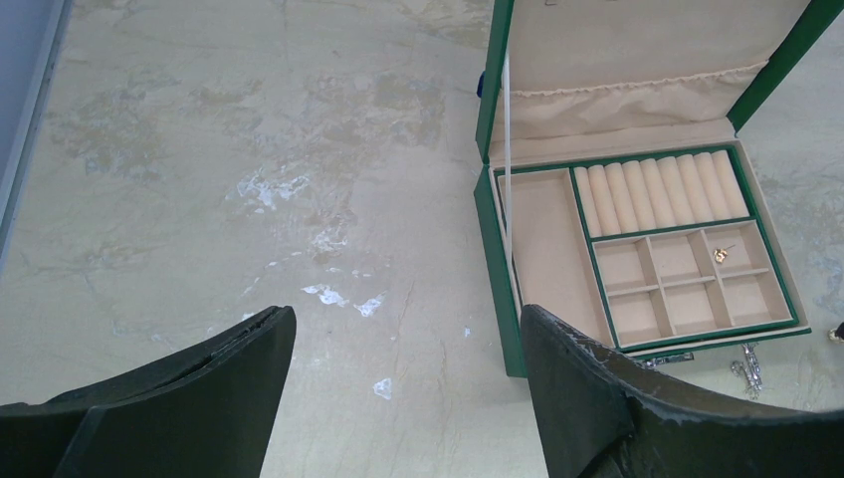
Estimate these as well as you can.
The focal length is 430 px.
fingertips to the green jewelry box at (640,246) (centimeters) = 26.7
